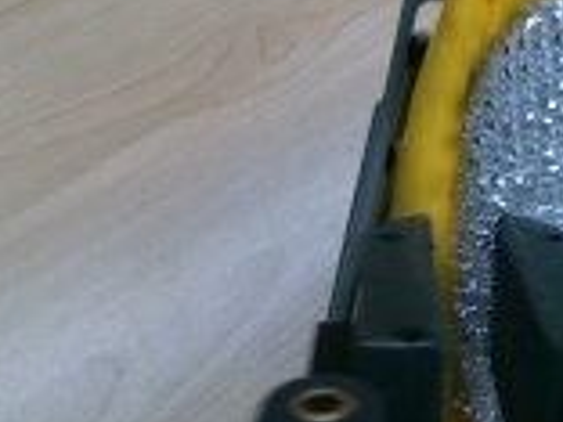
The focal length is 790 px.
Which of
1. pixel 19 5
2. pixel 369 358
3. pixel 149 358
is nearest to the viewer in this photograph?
pixel 369 358

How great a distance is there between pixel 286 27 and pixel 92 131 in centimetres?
6.7

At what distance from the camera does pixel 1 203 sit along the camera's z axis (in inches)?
8.77

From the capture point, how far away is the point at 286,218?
22.1 cm

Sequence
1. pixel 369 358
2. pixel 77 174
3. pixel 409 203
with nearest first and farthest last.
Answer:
pixel 369 358
pixel 409 203
pixel 77 174

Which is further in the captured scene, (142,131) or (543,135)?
(142,131)

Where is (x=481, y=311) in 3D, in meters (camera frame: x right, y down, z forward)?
(0.025, 0.013, 0.095)

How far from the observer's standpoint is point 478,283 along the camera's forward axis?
95 millimetres

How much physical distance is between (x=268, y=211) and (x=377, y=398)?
154 mm

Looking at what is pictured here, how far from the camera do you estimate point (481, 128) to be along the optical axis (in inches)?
3.63

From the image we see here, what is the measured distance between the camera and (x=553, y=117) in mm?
89

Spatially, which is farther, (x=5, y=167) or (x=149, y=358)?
(x=5, y=167)

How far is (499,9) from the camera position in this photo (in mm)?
92

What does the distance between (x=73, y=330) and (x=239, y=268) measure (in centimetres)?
4.5

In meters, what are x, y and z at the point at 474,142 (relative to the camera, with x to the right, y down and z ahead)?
(0.024, -0.008, 0.094)

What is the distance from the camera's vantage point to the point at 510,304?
86mm

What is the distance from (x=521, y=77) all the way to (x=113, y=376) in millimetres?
145

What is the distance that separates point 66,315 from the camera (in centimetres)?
20.9

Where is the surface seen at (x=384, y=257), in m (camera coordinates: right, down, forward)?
(0.012, 0.005, 0.091)

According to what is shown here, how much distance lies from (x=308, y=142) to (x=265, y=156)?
0.01 metres

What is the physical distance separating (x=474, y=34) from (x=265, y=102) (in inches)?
5.76

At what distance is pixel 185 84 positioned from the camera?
0.24 meters

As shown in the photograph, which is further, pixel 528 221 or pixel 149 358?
pixel 149 358
